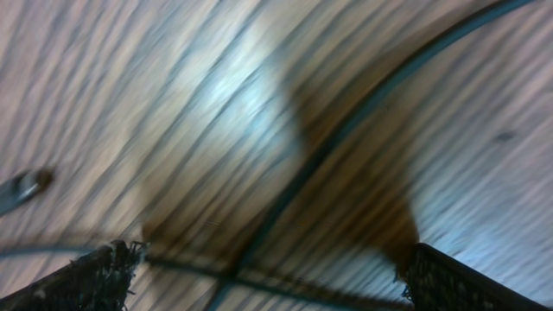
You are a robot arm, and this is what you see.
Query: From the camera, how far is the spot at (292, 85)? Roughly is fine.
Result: 3 in.
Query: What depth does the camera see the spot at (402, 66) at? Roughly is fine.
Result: 3 in.
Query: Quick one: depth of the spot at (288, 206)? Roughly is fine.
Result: 4 in.
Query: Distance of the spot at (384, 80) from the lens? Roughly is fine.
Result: 3 in.
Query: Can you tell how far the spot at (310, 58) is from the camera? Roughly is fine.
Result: 3 in.
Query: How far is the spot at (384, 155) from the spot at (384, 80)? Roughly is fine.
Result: 1 in.
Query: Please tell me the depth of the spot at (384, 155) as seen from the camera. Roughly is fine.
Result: 4 in.
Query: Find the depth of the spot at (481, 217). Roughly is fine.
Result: 4 in.
